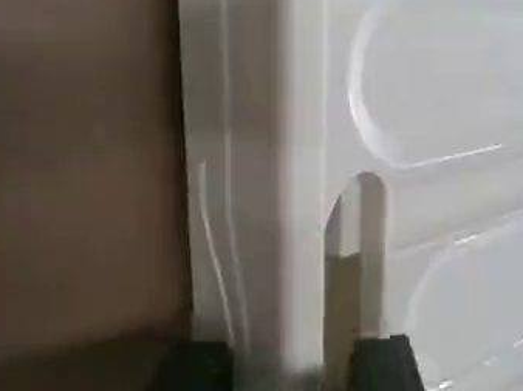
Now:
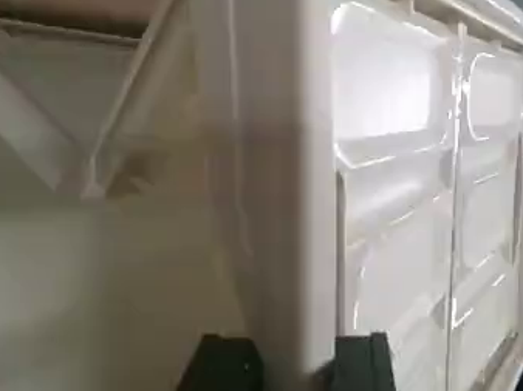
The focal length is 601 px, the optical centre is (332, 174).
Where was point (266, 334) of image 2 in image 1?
moved
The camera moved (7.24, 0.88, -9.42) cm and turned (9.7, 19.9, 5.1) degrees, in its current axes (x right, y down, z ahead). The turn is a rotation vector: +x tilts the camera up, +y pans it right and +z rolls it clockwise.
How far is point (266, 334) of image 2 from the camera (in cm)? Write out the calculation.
Match in image 1: it moved, so can't triangulate
Depth by eye ≈ 13.1 cm
